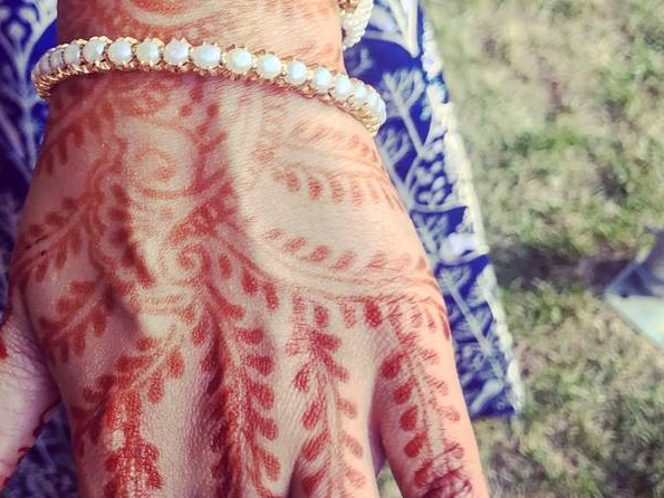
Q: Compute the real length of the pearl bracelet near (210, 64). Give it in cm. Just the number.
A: 7
